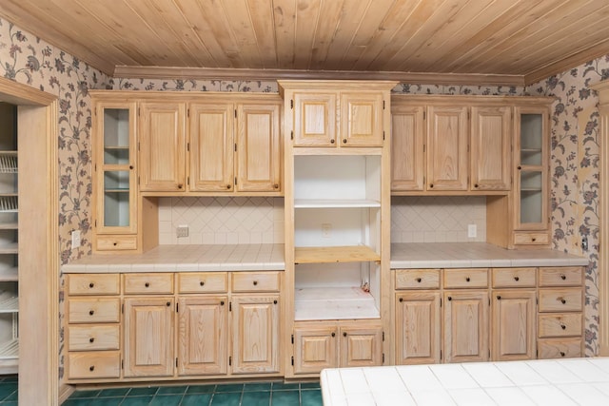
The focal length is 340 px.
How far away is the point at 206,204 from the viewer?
9.84 ft

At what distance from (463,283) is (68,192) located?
9.44 feet

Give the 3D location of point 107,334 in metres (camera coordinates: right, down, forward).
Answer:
(-1.35, 0.90, 2.33)

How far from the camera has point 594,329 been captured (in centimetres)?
246

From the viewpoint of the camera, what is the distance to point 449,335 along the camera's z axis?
2.47 metres

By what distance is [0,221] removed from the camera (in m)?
2.68

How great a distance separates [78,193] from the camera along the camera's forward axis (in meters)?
2.48

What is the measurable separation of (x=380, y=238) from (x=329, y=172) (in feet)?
2.54

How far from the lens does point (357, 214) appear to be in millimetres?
2979

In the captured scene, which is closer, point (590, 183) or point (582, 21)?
point (582, 21)

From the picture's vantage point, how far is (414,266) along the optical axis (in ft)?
8.04

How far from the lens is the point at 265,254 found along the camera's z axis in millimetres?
2643

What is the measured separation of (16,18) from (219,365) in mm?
2447

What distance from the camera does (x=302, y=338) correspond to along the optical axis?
93.7 inches

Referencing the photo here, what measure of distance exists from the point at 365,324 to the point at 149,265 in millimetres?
1557

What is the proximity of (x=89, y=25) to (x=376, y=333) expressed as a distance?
8.97ft

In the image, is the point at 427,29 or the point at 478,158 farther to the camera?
the point at 478,158

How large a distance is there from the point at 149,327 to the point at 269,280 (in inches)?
34.9

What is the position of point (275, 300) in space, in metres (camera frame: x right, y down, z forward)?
(-0.20, 0.69, 2.39)

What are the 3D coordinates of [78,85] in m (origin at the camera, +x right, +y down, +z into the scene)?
(-1.65, -0.86, 2.48)
